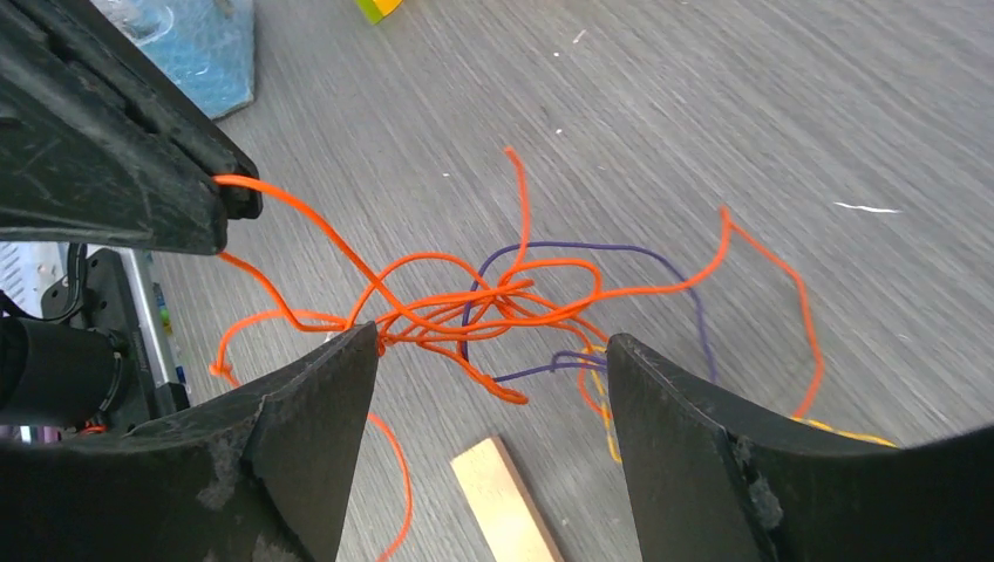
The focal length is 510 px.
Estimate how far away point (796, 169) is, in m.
0.250
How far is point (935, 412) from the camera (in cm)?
20.5
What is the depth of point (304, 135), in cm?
36.2
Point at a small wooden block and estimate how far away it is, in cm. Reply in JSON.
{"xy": [516, 532], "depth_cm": 22.7}
